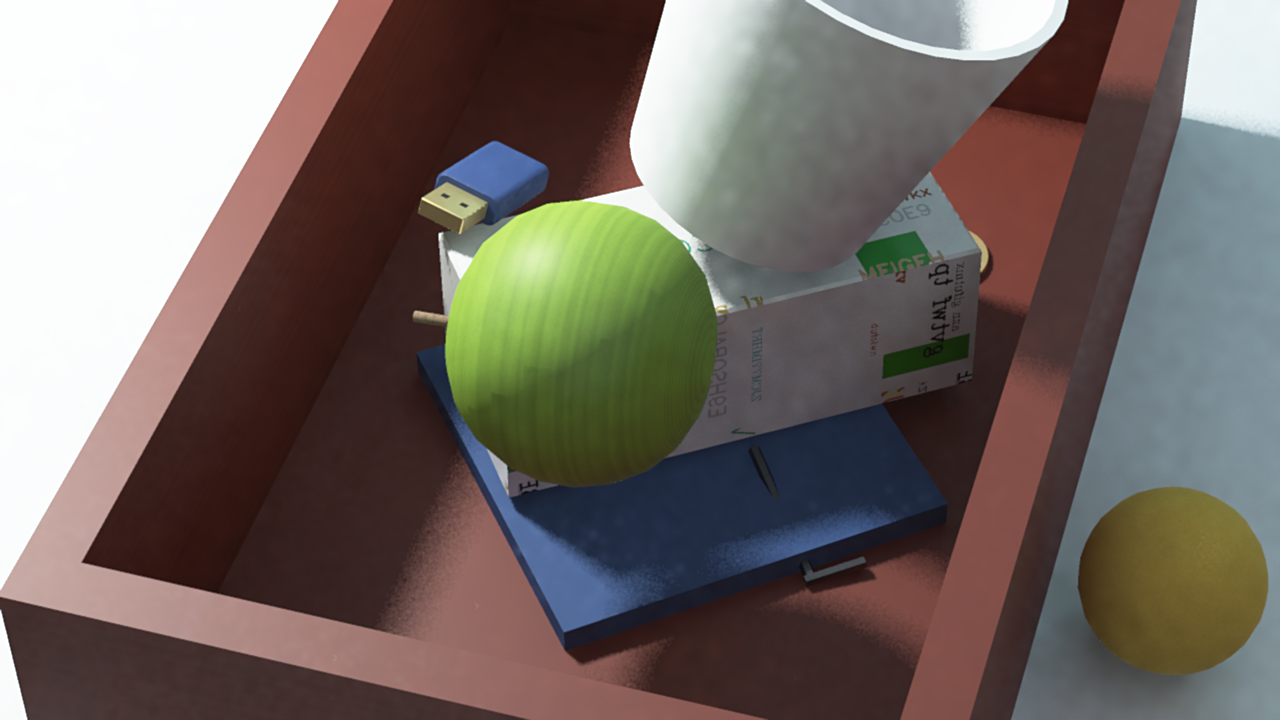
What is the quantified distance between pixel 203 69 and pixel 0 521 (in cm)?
17.0

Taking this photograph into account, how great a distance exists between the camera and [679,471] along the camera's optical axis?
785 mm

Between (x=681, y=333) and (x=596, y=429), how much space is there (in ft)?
0.090

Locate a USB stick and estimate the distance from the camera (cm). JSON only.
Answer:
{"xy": [484, 188], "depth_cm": 78.2}

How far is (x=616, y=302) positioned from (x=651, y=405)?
24mm

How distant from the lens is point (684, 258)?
2.327ft

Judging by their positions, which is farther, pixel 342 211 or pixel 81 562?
pixel 342 211

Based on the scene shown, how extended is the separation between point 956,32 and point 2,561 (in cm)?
25.9

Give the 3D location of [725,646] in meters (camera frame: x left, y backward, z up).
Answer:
(-0.020, -0.756, -0.066)

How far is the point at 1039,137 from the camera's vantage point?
877mm

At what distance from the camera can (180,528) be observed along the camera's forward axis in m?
0.736

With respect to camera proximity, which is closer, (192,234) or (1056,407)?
(1056,407)

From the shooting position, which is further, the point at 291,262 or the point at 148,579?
the point at 291,262

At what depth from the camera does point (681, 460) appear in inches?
31.01

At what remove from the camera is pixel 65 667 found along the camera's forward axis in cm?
68.7

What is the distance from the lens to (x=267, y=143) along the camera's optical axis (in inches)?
30.42

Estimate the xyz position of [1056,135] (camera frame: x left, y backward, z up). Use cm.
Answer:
(-11.2, -87.7, 6.0)

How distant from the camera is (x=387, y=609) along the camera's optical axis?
766 mm
